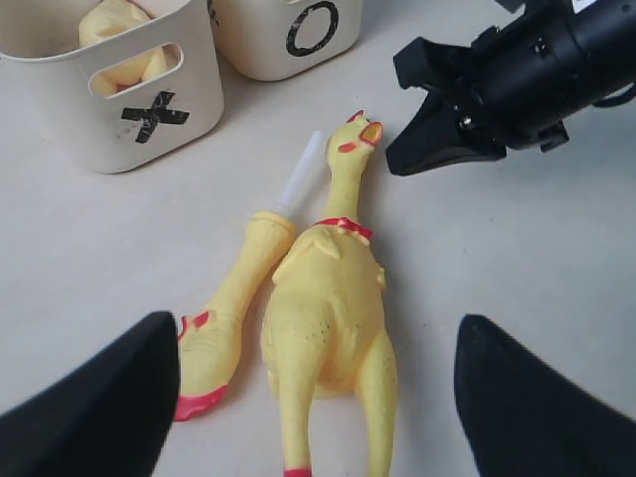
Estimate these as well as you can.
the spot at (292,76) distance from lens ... 57.9 cm
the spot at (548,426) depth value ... 7.9 cm
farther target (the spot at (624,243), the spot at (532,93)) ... the spot at (624,243)
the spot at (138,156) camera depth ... 49.6 cm
